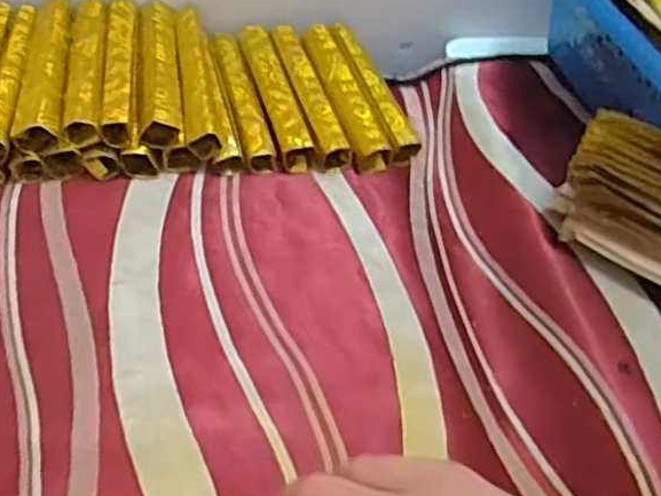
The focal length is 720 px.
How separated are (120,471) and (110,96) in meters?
0.218

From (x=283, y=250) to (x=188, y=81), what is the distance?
0.127m

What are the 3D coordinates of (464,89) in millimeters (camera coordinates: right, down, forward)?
(95, -113, 508)

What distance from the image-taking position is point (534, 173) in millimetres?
449

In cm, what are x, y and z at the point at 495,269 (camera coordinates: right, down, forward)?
(9.5, 1.2, 41.3)

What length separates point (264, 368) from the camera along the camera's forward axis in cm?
34.9

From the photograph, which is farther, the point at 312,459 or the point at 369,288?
the point at 369,288

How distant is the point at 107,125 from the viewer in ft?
1.342

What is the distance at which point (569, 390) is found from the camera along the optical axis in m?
0.357

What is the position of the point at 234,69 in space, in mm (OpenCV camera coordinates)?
(-65, -122, 485)

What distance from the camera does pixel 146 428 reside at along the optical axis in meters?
0.321

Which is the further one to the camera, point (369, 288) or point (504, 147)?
point (504, 147)

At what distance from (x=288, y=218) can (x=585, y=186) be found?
0.167m

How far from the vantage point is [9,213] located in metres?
0.409

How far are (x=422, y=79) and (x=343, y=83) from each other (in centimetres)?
8.4

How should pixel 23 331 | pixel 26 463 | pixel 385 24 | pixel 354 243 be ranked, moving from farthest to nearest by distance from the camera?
pixel 385 24 → pixel 354 243 → pixel 23 331 → pixel 26 463

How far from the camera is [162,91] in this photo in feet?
1.400

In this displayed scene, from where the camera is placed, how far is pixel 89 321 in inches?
14.20

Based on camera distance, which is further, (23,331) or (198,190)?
(198,190)

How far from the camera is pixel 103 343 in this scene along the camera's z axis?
0.353 m

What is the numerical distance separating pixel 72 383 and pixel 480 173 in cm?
27.5

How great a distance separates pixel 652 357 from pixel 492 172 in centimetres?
15.5

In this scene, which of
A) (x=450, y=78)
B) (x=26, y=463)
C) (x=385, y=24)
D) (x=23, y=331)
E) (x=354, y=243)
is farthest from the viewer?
(x=385, y=24)
